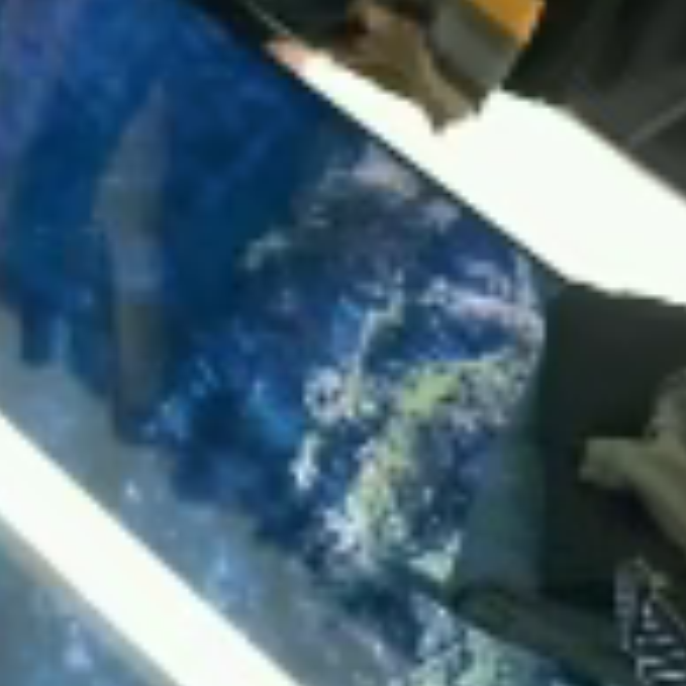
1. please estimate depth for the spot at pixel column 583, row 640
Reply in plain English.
Looking through the camera, the spot at pixel column 583, row 640 is about 79.7 centimetres away.
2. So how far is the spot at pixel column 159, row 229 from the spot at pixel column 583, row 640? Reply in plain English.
The direct distance between the spot at pixel column 159, row 229 and the spot at pixel column 583, row 640 works out to 33.7 centimetres.
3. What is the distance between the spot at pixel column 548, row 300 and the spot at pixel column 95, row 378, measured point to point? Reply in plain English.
Between the spot at pixel column 548, row 300 and the spot at pixel column 95, row 378, the distance is 30.7 centimetres.
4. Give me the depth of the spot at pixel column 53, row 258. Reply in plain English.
The spot at pixel column 53, row 258 has a depth from the camera of 91.1 centimetres.
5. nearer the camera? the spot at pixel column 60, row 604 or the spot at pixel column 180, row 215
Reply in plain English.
When the spot at pixel column 60, row 604 and the spot at pixel column 180, row 215 are compared by distance to the camera, the closer is the spot at pixel column 60, row 604.
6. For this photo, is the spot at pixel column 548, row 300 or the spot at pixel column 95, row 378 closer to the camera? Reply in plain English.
Of the spot at pixel column 548, row 300 and the spot at pixel column 95, row 378, the shallower in depth is the spot at pixel column 95, row 378.
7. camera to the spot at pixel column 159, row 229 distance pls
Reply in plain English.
From the viewpoint of this photo, the spot at pixel column 159, row 229 is 96.0 centimetres away.
